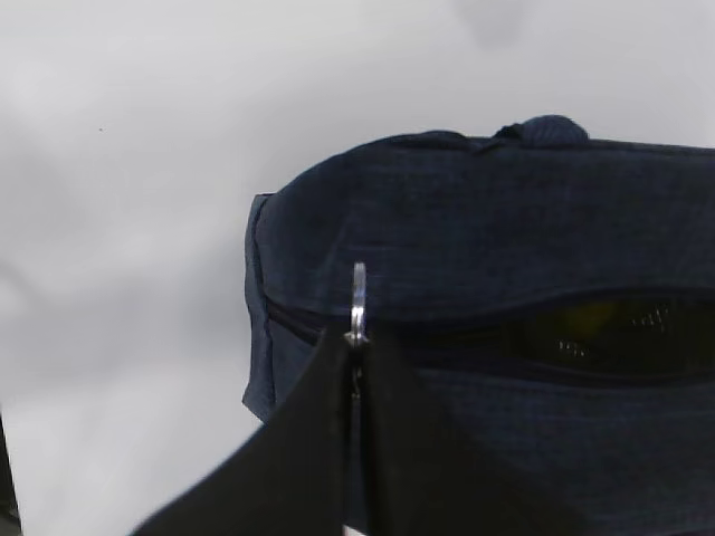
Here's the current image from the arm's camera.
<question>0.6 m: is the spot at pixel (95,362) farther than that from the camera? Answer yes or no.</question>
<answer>no</answer>
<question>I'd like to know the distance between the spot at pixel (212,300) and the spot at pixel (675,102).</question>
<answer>0.385 m</answer>
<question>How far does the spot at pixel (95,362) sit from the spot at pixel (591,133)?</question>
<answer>0.379 m</answer>
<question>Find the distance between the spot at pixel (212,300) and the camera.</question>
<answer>0.346 m</answer>
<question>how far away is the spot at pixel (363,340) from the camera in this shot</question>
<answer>0.108 m</answer>
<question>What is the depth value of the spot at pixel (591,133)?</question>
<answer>0.420 m</answer>
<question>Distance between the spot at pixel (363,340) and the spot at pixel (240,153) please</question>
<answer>0.281 m</answer>
